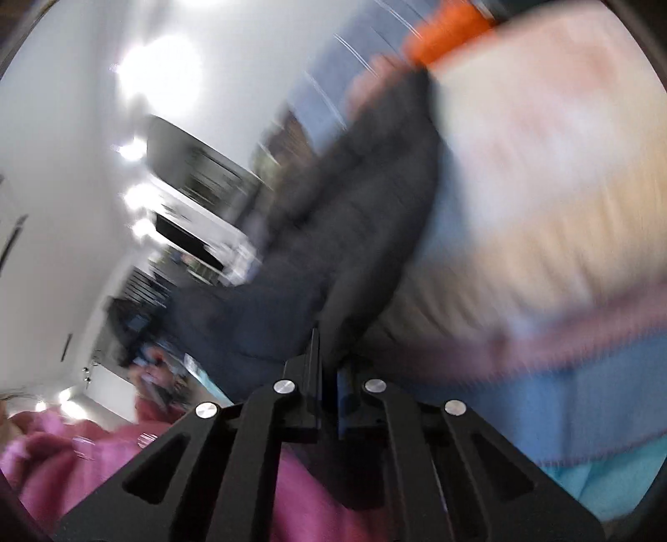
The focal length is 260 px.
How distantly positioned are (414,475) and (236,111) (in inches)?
83.26

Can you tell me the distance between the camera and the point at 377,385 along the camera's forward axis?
0.258 ft

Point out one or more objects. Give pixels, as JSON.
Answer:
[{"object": "jacket", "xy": [367, 200]}]

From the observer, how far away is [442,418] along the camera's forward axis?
0.062 m

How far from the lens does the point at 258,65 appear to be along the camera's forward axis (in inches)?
47.29

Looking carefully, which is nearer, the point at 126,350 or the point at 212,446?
the point at 212,446

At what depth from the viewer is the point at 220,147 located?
1.919 metres

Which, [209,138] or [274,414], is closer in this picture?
[274,414]

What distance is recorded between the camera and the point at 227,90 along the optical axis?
1416mm

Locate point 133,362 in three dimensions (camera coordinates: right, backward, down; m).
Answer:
(-0.349, -0.321, 0.158)

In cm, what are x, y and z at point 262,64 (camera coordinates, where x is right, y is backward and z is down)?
(-46.1, -119.0, -133.7)

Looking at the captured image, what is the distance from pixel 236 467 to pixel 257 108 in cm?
196.0

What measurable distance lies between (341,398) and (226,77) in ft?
6.768

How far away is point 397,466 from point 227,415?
5.4 cm

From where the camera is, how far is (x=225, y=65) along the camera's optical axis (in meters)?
1.236

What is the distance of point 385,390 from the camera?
75 mm

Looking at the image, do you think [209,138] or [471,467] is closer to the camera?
[471,467]

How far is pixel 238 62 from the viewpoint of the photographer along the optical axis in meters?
1.206
